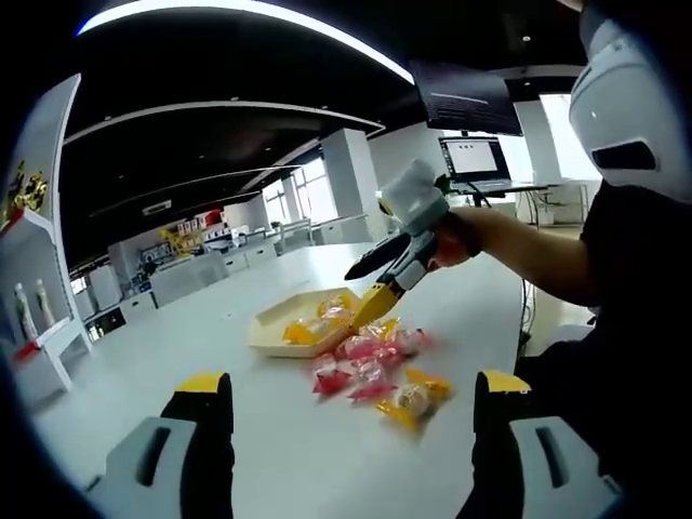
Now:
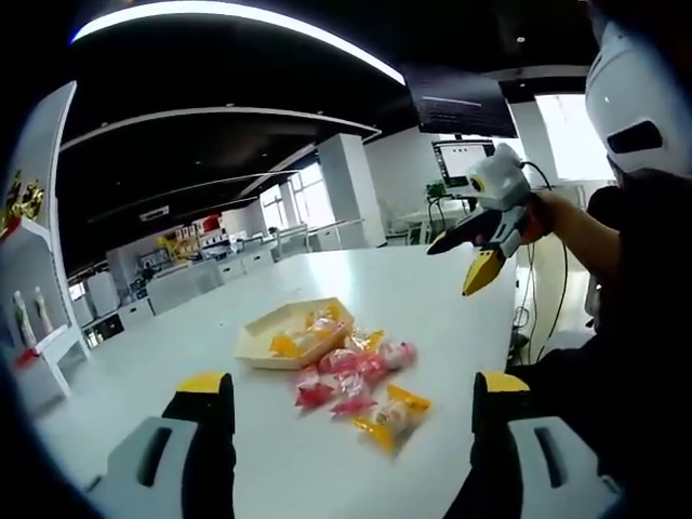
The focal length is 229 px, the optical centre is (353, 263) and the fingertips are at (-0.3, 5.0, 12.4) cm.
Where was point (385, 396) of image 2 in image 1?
[404, 379]
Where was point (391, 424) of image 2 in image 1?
[414, 405]
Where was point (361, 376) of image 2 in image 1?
[380, 362]
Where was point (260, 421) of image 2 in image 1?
[275, 408]
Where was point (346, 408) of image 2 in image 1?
[365, 393]
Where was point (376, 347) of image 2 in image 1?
[392, 334]
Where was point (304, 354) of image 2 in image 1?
[320, 340]
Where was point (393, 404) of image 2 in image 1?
[413, 387]
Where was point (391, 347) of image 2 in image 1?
[408, 333]
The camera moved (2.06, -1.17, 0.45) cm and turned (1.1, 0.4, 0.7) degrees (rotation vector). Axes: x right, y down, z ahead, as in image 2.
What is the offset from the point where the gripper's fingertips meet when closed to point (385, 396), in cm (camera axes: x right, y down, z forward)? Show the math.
Match in image 1: (404, 379)
Lens distortion: too large to triangulate
Depth by eye ~ 21.2 cm
Right of the camera ~ 3.4 cm
Down from the camera ~ 14.1 cm
From the fingertips = (right, down, depth) - fingertips = (3.4, 14.1, 21.2) - (-0.3, 5.0, 12.4) = (3.7, 9.1, 8.8) cm
Would closing now pinch that exact spot? no
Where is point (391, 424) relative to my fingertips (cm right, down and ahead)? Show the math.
Match in image 1: (414, 405)
Lens distortion: too large to triangulate
Depth by eye ~ 15.6 cm
Right of the camera ~ 3.3 cm
Down from the camera ~ 13.6 cm
From the fingertips = (right, down, depth) - fingertips = (3.3, 13.6, 15.6) - (-0.3, 5.0, 12.4) = (3.6, 8.6, 3.2) cm
Would closing now pinch that exact spot? no
